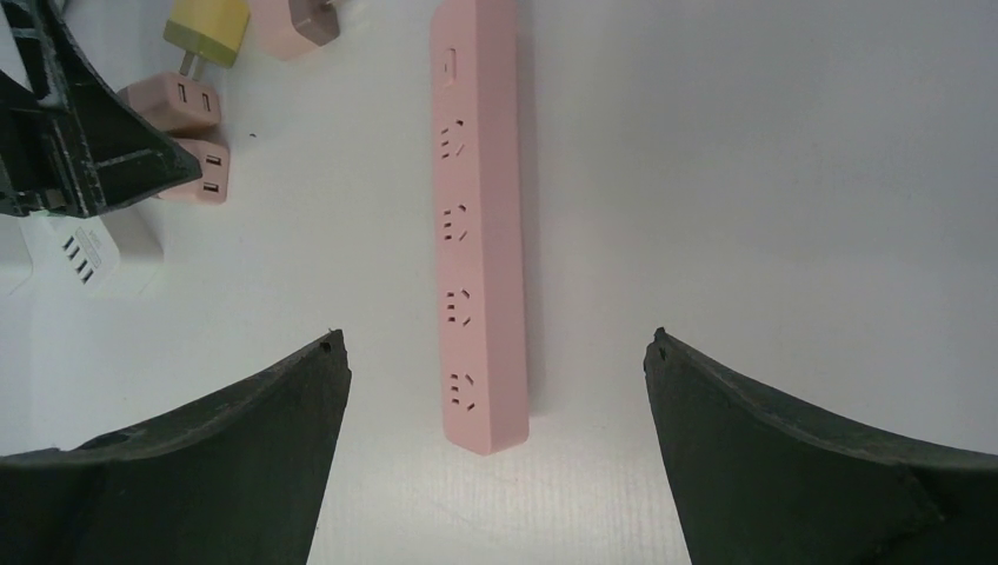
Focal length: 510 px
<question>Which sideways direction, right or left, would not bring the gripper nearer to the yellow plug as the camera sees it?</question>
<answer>right</answer>
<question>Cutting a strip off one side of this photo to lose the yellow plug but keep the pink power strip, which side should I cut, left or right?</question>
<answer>left</answer>
